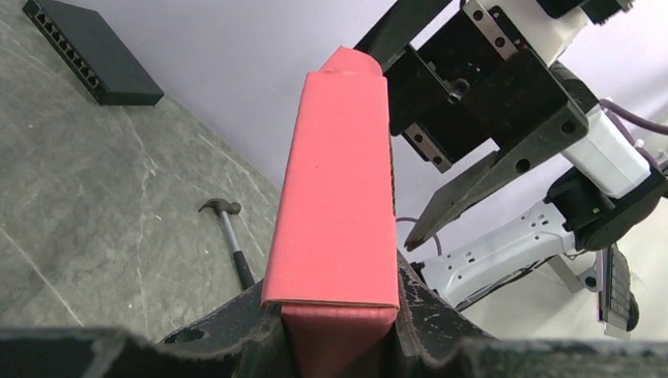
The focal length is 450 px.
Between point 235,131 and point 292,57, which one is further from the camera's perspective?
point 235,131

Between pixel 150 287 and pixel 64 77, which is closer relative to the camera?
pixel 150 287

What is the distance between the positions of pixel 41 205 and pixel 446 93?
1.246ft

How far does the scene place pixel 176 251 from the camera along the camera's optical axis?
1.695 feet

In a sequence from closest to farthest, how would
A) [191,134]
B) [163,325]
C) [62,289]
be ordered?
[62,289] → [163,325] → [191,134]

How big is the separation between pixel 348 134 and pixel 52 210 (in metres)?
0.415

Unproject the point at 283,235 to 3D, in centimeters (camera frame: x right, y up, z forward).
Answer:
(-1.0, -0.9, 9.2)

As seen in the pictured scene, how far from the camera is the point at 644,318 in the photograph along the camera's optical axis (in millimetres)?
1247

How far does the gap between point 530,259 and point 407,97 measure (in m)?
0.371

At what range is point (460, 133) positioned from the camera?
0.964ft

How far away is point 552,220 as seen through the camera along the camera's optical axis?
1.792 ft

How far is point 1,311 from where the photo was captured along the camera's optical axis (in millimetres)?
345

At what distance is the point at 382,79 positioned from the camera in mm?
133

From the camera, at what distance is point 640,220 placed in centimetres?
51.6

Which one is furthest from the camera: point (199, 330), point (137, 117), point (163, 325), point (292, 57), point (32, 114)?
point (292, 57)

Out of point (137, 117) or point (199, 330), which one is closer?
point (199, 330)

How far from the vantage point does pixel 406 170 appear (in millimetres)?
835

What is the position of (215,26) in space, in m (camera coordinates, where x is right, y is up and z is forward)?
(-0.188, 0.261, 0.739)

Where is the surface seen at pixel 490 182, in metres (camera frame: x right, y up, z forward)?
(0.089, 0.004, 0.247)

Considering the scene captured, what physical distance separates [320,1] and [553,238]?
49.4 centimetres

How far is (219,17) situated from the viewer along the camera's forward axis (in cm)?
73.2

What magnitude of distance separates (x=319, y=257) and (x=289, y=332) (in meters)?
0.016

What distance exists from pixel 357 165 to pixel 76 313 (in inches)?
14.56
